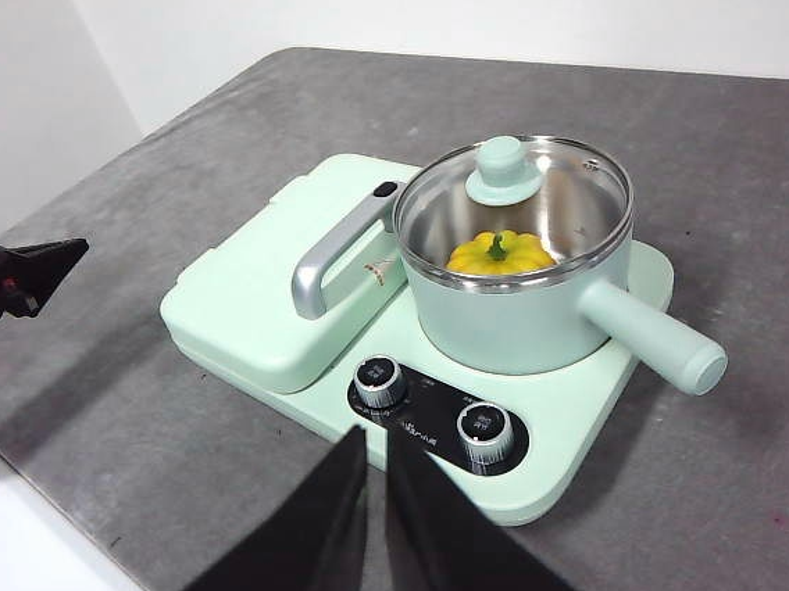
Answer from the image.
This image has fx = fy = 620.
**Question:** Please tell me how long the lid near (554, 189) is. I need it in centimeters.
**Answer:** roughly 15.3 centimeters

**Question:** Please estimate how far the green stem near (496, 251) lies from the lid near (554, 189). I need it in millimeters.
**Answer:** roughly 59 millimeters

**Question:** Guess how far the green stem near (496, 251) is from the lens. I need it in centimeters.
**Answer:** roughly 43.9 centimeters

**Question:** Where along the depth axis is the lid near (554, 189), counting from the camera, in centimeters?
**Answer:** roughly 43.7 centimeters

